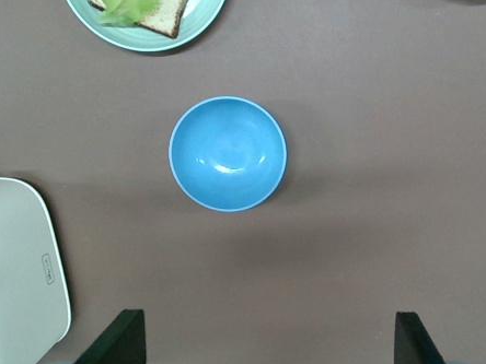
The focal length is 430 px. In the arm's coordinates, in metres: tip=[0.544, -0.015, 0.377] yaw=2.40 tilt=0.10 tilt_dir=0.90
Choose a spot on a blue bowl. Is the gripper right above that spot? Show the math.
Blue bowl: at (226, 144)
Spot straight below the gripper: (288, 153)
Offset right in the image ≈ -0.077 m
Offset up in the image ≈ 0.014 m
Image right, in the arm's axes = (cos(yaw), sin(yaw)) = (cos(2.40), sin(2.40)) = (-0.737, 0.675)
Image up, in the arm's axes = (-sin(yaw), cos(yaw)) = (-0.675, -0.737)
Move = offset right × image right + offset up × image up = -0.077 × (-0.737, 0.675) + 0.014 × (-0.675, -0.737) = (0.047, -0.062) m
Target = tip + move = (0.544, -0.015) + (0.047, -0.062) = (0.591, -0.077) m
Distance to move = √(0.047² + (-0.062)²) = 0.078 m
Lined up (within 0.02 m)? 0.078 ≥ 0.02, so no
